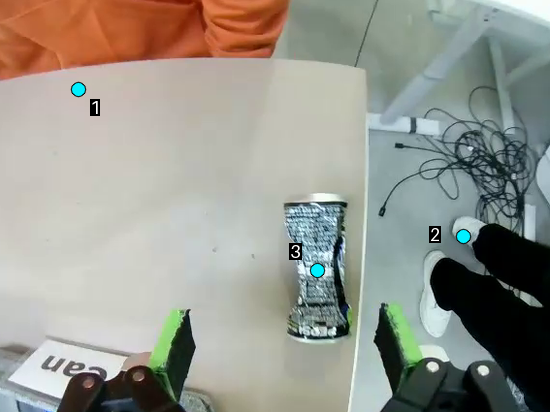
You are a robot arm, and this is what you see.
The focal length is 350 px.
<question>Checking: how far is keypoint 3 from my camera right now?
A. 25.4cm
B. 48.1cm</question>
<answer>A</answer>
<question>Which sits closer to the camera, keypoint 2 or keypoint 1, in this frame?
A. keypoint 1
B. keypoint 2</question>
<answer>A</answer>
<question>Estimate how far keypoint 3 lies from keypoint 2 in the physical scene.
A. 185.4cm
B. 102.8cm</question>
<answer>B</answer>
